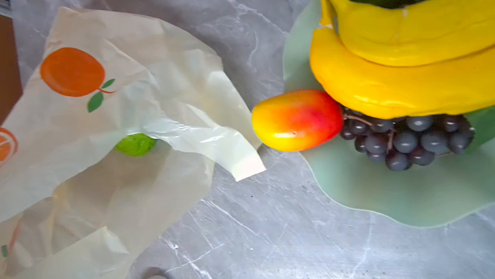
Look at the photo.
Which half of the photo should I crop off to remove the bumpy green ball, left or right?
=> left
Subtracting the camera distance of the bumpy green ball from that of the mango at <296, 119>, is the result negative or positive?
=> negative
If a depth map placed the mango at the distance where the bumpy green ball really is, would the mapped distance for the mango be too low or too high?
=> too high
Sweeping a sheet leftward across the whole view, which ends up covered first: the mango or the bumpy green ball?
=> the mango
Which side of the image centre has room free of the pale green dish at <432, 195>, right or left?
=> left
